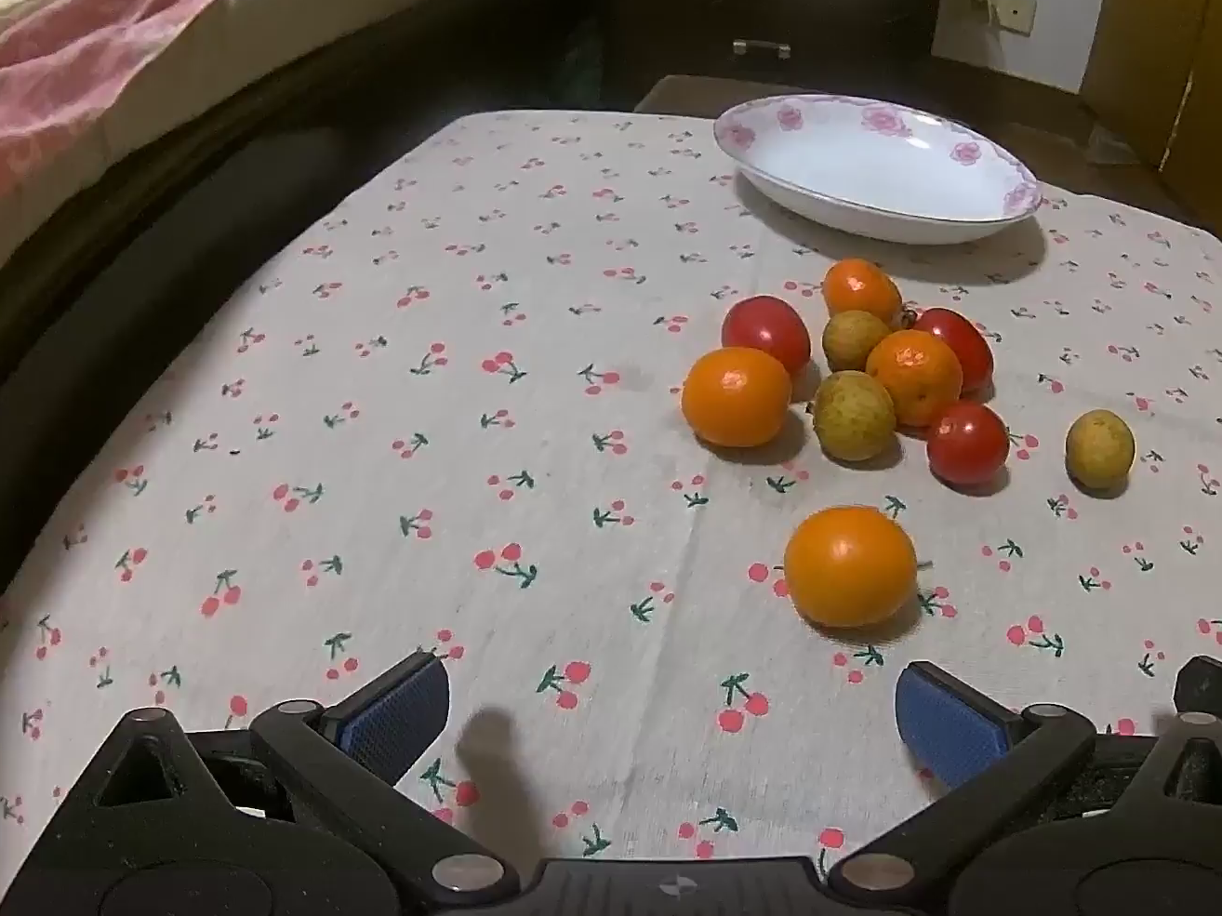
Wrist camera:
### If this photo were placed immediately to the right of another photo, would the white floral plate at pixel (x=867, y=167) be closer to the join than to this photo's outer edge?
no

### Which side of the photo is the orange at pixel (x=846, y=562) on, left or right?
right

